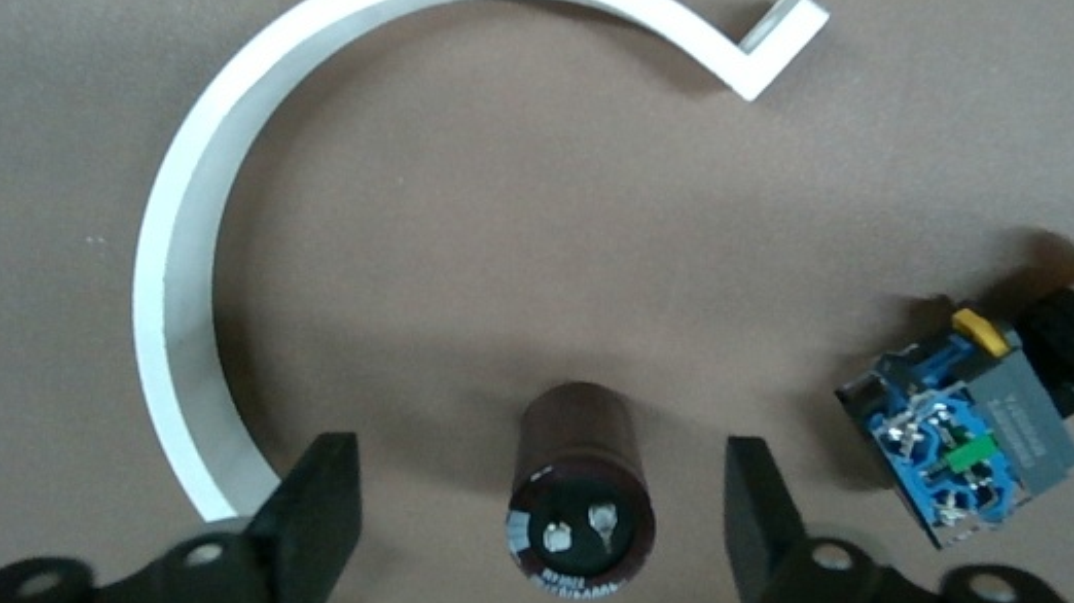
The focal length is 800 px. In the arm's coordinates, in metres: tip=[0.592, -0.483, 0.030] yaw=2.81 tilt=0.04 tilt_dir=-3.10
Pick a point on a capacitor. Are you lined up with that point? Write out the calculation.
Capacitor: pixel (579, 517)
Spot straight below the gripper: (540, 495)
Offset right in the image ≈ 0.008 m
Offset up in the image ≈ 0.002 m
Image right, in the arm's axes = (cos(yaw), sin(yaw)) = (cos(2.81), sin(2.81)) = (-0.946, 0.326)
Image up, in the arm's axes = (-sin(yaw), cos(yaw)) = (-0.326, -0.946)
Move = offset right * image right + offset up * image up = 0.008 * (-0.946, 0.326) + 0.002 * (-0.326, -0.946) = (-0.008, 0.001) m
Target = tip + move = (0.592, -0.483) + (-0.008, 0.001) = (0.584, -0.482) m
Distance to move = sqrt((-0.008)^2 + 0.001^2) = 0.008 m
Lined up (within 0.02 m)? 0.008 < 0.02, so yes
